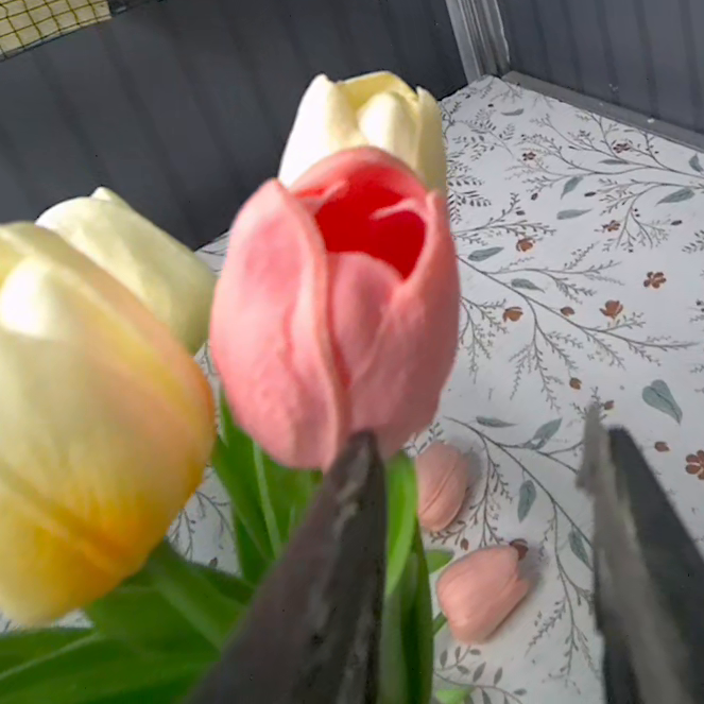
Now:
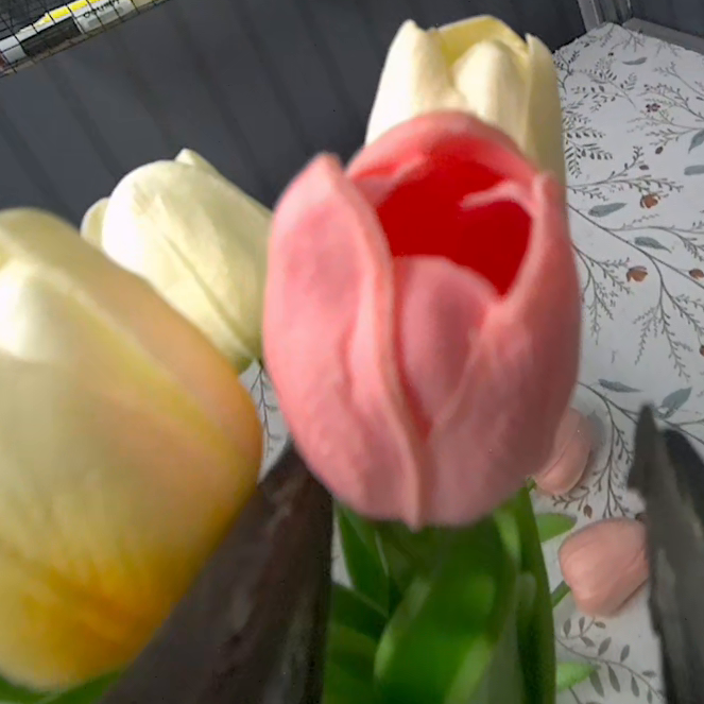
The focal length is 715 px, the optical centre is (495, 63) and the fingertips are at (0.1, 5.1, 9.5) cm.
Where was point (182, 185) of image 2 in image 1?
[101, 219]
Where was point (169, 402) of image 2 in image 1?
[154, 373]
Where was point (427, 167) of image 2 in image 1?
[347, 188]
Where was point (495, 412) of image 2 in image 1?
[398, 367]
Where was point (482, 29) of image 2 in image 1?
[381, 82]
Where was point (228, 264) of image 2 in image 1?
[147, 285]
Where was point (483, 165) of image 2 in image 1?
[389, 188]
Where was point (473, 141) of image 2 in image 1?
[383, 169]
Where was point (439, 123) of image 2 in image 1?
[356, 156]
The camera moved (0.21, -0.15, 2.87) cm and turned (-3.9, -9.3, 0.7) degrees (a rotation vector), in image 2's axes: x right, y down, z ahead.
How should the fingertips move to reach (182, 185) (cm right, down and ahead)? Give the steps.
Match in image 1: (101, 219)
Lens distortion: small
Corrected for the turn = (101, 219) rotated by (3.9, 9.3, -0.7) degrees = (246, 163)
Disparity in x = 246 - 182 = 64 px
Pixels from centre = 246 - 495 = -249 px
Depth = (focal length · move right - pixels from centre · move ahead) / disparity = (715 · 0.21 - (-249) · 2.87) / 64 = (150.15 - (-714.63)) / 64 = 864.78 / 64 = 13.5 cm
Right of the camera ≈ -5.9 cm
Down from the camera ≈ 2.1 cm
Offset = (right, down, depth) - fingertips = (-5.9, 2.1, 13.5) - (0.1, 5.1, 9.5) = (-6.0, -3.0, 4.0) cm
Would closing now pinch that exact spot? no
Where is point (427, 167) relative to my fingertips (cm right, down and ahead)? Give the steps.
Match in image 1: (347, 188)
Lens distortion: small, but non-square pixels can throw off triangulation
Depth ≈ 7.7 cm
Right of the camera = (x - centre x) · depth / focal length = (427 - 495) · 7.7 / 715 = -0.7 cm
Down from the camera = (y - centre y) · depth / focal length = (167 - 63) · 7.7 / 715 = 1.1 cm
Offset = (right, down, depth) - fingertips = (-0.7, 1.1, 7.7) - (0.1, 5.1, 9.5) = (-0.8, -4.0, -1.8) cm
Would closing now pinch that exact spot? no
